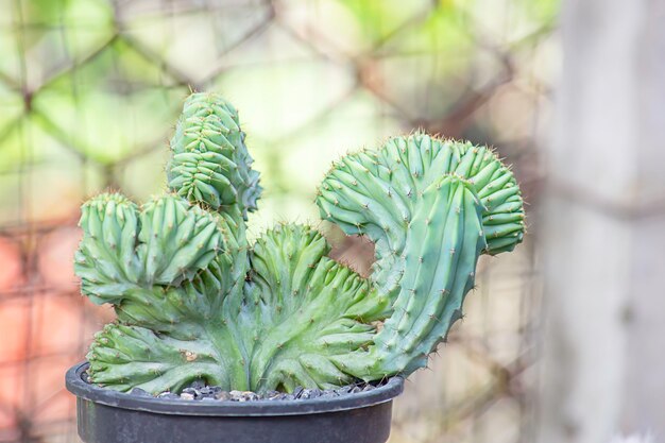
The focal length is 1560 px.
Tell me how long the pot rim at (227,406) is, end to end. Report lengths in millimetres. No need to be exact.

125 mm

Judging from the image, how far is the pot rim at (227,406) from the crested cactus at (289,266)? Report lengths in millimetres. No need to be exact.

83 mm

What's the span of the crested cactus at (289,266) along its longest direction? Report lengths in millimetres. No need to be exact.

178 mm

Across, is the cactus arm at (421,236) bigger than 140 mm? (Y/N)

N

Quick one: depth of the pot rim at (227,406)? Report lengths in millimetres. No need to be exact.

579 mm

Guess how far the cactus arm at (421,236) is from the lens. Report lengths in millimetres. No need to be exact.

606 mm

